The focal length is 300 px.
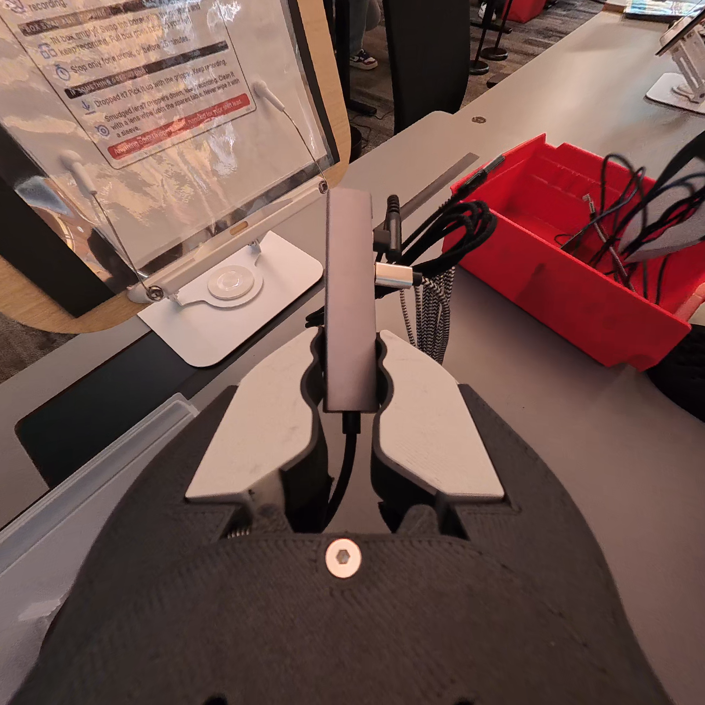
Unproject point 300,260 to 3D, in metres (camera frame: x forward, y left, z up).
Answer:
(0.442, 0.078, 0.137)

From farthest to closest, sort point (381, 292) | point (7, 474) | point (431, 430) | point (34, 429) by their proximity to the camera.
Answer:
point (34, 429), point (7, 474), point (381, 292), point (431, 430)

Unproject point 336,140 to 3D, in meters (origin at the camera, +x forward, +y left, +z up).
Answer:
(0.315, 0.017, 0.225)

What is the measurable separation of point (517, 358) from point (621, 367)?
0.124 metres

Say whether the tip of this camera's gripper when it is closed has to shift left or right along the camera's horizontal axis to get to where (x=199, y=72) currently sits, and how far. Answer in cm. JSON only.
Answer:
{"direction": "left", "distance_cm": 11.1}

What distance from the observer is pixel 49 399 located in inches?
13.07

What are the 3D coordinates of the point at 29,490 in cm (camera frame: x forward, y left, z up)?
(28.6, 31.2, -13.3)

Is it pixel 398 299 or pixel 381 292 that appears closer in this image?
pixel 381 292

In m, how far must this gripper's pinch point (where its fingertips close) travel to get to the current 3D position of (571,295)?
0.316

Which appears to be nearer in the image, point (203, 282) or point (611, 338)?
point (611, 338)

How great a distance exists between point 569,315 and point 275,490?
403mm

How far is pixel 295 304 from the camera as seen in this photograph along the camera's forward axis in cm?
40.7

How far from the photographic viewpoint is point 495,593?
0.046m

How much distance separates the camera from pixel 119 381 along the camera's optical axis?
344mm

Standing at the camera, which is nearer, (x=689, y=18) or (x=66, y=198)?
(x=66, y=198)

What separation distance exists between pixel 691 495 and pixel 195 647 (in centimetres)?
44.5

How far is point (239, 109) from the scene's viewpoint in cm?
24.2

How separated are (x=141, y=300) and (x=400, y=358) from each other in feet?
0.754

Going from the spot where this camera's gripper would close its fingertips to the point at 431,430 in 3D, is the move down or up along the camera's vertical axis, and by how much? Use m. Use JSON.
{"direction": "down", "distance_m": 0.030}

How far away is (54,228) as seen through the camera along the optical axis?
192 millimetres

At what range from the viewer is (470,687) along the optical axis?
0.038m

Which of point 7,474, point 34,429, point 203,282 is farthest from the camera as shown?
point 203,282

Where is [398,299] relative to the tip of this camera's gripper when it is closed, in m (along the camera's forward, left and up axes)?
(0.266, -0.064, 0.064)

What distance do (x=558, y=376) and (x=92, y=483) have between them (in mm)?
459

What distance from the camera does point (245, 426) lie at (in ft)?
0.261

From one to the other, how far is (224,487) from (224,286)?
1.276 ft

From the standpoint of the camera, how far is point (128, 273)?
0.224 m
